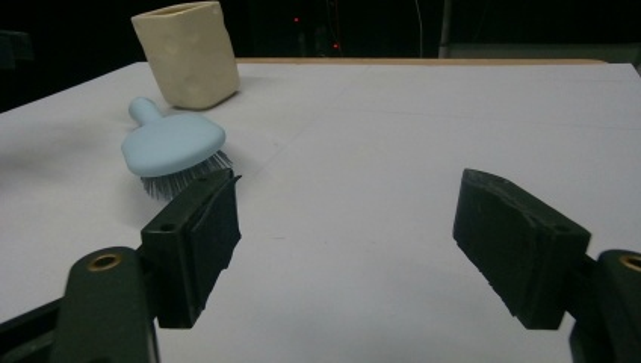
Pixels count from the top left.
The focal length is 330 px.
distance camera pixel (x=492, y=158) 23.7 cm
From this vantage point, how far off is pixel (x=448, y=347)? 13.3 cm
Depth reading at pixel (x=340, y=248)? 18.5 cm
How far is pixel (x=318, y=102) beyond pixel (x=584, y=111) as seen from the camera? 9.4 cm
